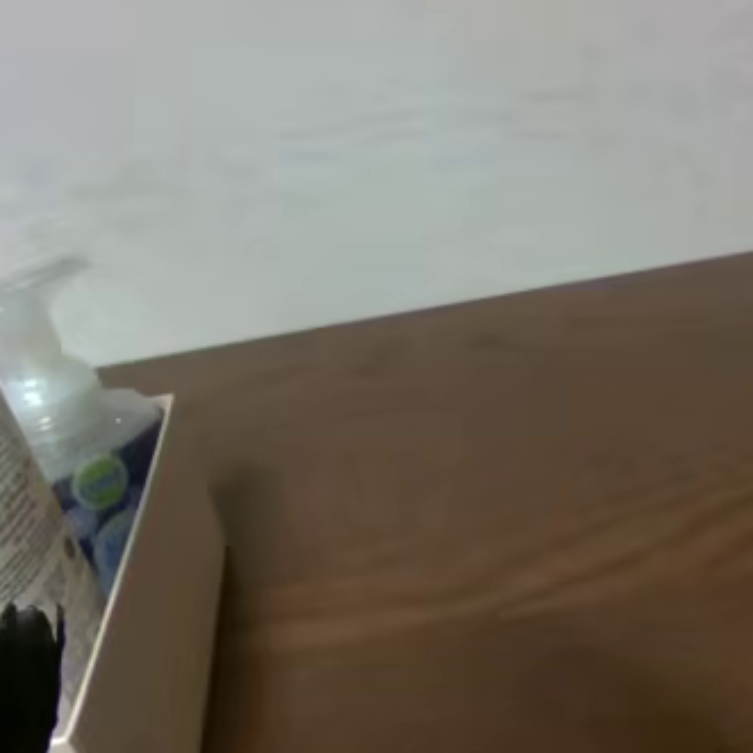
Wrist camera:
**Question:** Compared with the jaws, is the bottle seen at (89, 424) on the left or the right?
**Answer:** left

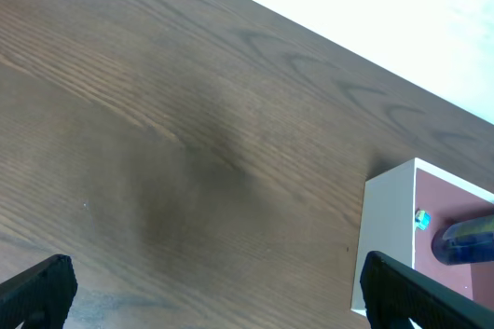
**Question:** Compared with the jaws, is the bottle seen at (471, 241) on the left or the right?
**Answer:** right

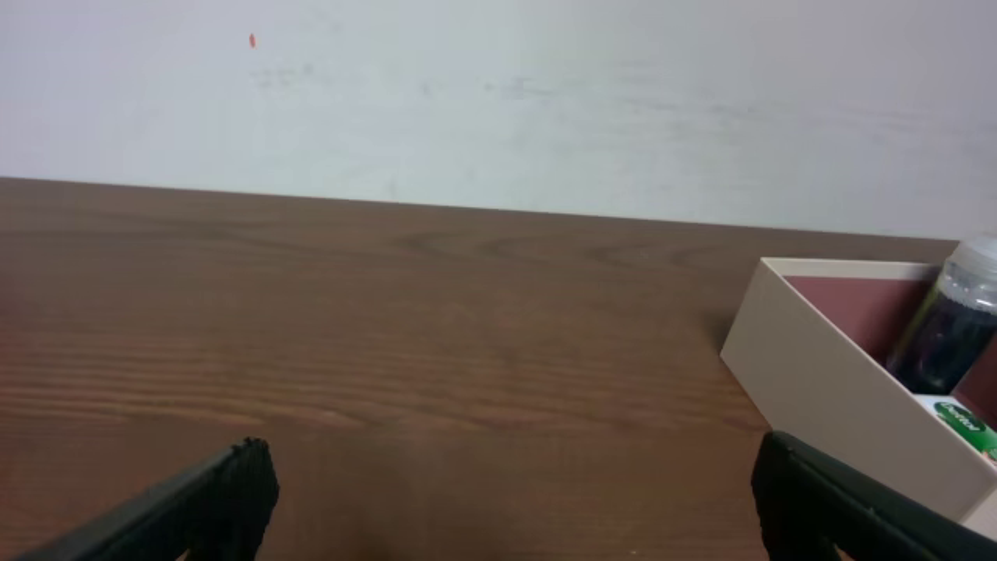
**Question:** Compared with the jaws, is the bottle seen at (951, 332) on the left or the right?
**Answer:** right

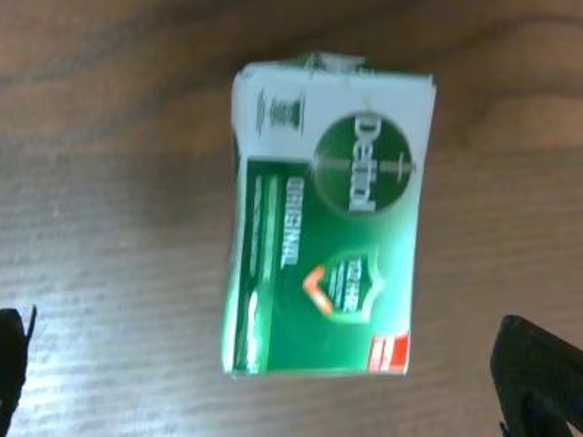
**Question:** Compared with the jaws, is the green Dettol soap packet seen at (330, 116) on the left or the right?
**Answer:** right

